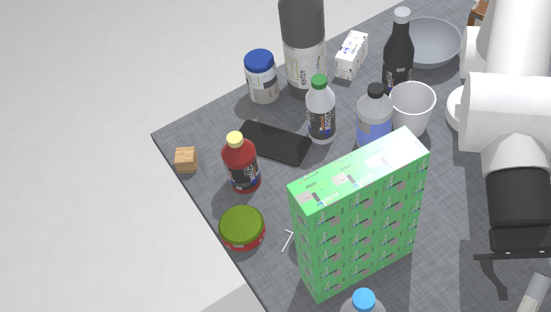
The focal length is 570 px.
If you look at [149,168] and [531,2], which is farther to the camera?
[149,168]

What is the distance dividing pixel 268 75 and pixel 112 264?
1.056 metres

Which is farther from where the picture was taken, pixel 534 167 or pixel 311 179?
pixel 311 179

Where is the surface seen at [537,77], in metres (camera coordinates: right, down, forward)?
(0.298, -0.089, 0.649)

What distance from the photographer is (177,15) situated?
2.693 metres

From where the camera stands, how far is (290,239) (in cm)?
105.0

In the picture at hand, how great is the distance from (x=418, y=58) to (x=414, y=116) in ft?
0.838

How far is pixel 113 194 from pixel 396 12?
1393mm

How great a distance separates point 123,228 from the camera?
79.04 inches

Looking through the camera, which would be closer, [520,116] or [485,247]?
[520,116]

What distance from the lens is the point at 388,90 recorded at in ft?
3.878

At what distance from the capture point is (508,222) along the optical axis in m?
0.617

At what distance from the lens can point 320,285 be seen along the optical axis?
920mm

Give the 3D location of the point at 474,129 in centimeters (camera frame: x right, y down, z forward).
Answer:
(22.3, -3.0, 63.8)

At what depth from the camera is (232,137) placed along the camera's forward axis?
1033 millimetres

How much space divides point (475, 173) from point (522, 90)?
1.605 feet

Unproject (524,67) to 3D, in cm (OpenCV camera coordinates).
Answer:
(28.7, -10.2, 65.8)

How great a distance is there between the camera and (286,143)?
117.7 centimetres

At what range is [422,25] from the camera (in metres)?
1.312

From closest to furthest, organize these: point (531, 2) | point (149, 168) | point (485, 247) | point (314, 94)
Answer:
point (531, 2) < point (485, 247) < point (314, 94) < point (149, 168)

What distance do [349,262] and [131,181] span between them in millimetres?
1384

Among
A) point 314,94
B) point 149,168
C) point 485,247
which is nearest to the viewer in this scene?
point 485,247

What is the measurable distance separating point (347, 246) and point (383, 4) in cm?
194.4
